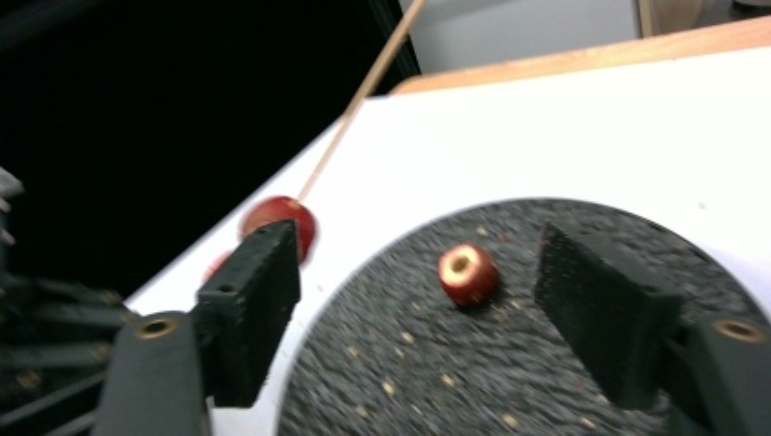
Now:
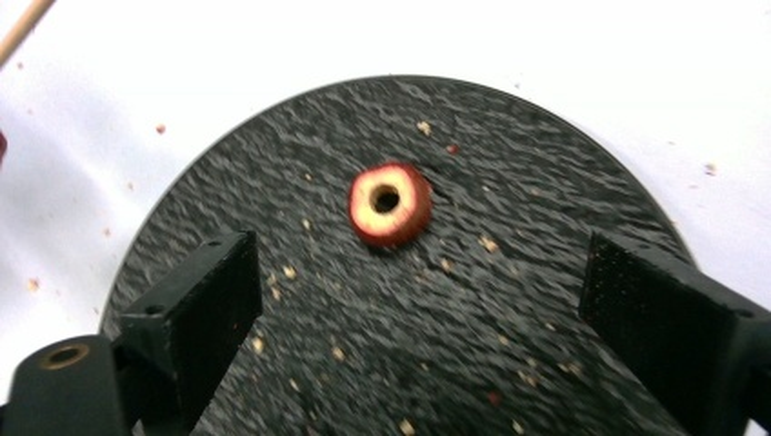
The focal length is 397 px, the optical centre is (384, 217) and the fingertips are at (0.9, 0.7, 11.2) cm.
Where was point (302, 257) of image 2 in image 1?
[417, 324]
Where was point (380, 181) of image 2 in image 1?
[457, 253]
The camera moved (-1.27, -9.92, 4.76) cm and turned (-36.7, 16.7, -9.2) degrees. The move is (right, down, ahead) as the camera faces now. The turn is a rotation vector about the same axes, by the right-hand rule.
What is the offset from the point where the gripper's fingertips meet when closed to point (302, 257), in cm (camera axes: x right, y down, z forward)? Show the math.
Match in image 1: (417, 324)
Lens distortion: small
Corrected for the turn = (417, 324) rotated by (36.7, -16.7, 9.2) degrees = (299, 52)
Shift in y = 52 - 257 = -205 px
Pixels from centre = 52 - 217 = -165 px
Depth = (focal length × move down - pixels from centre × move ahead) / shift = (397 × (-9.92) - (-165) × 4.76) / (-205) = (-3938.24 - (-785.4)) / (-205) = -3152.84 / (-205) = 15.4 cm
Right of the camera = (x - centre x) × depth / focal length = (302 - 384) × 15.4 / 397 = -3.2 cm
Down from the camera = (y - centre y) × depth / focal length = (257 - 217) × 15.4 / 397 = 1.6 cm
Offset = (right, down, depth) - fingertips = (-3.2, 1.6, 15.4) - (0.9, 0.7, 11.2) = (-4.1, 0.9, 4.2) cm
Would the fingertips close on that exact spot? no
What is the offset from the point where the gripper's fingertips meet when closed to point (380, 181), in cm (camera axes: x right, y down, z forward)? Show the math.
Match in image 1: (457, 253)
Lens distortion: small
Corrected for the turn = (457, 253) rotated by (36.7, -16.7, 9.2) degrees = (354, -23)
Shift in y = -23 - 181 = -204 px
Pixels from centre = -23 - 217 = -240 px
Depth = (focal length × move down - pixels from centre × move ahead) / shift = (397 × (-9.92) - (-240) × 4.76) / (-204) = (-3938.24 - (-1142.4)) / (-204) = -2795.84 / (-204) = 13.7 cm
Right of the camera = (x - centre x) × depth / focal length = (380 - 384) × 13.7 / 397 = -0.1 cm
Down from the camera = (y - centre y) × depth / focal length = (181 - 217) × 13.7 / 397 = -1.2 cm
Offset = (right, down, depth) - fingertips = (-0.1, -1.2, 13.7) - (0.9, 0.7, 11.2) = (-1.0, -1.9, 2.5) cm
Would the fingertips close on that exact spot? no
